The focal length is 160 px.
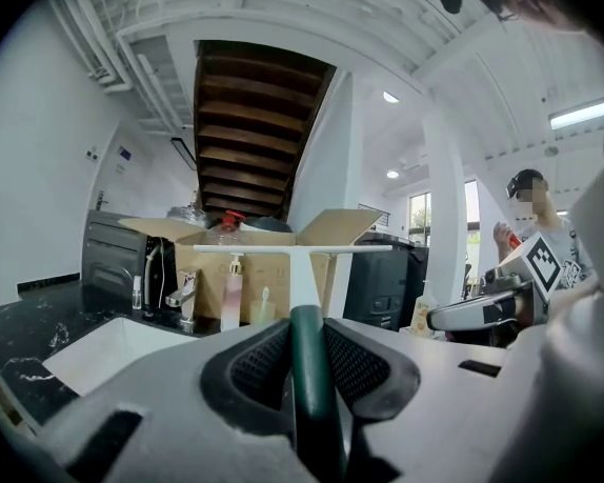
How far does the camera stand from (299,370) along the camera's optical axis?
0.251 feet

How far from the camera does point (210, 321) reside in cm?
45.3

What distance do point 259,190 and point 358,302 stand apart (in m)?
2.007

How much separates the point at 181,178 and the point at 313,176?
2802mm

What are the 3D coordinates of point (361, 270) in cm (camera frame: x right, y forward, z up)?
(39.7, 101.3, -19.8)

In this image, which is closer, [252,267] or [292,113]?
[252,267]

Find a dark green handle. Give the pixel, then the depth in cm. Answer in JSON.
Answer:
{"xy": [309, 379], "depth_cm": 7.2}

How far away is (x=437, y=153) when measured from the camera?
102.8cm

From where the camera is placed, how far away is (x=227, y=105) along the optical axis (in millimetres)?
1275

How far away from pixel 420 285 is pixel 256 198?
229.1 cm

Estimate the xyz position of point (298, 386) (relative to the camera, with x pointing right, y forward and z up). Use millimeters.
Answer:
(-2, 70, -81)

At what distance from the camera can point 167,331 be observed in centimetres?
33.3

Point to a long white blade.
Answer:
(294,248)

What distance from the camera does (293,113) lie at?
55.86 inches

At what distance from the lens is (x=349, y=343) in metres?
0.072

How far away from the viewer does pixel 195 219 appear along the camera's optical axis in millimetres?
1469

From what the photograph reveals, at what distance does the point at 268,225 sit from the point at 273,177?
1.003 meters

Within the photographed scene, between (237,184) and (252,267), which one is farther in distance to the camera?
(237,184)

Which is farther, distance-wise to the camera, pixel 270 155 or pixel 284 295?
pixel 270 155
